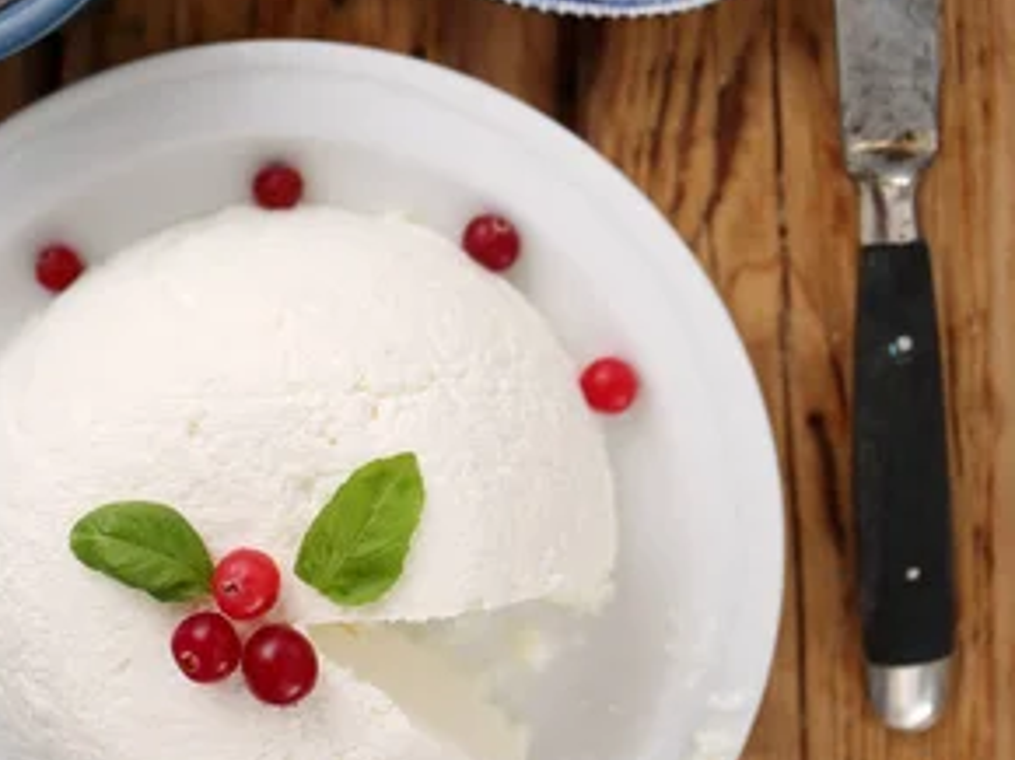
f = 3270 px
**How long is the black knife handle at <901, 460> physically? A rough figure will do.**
around 8 cm

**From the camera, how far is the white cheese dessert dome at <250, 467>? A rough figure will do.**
around 56 cm

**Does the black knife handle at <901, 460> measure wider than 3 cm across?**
nope

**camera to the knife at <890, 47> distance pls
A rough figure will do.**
around 58 cm

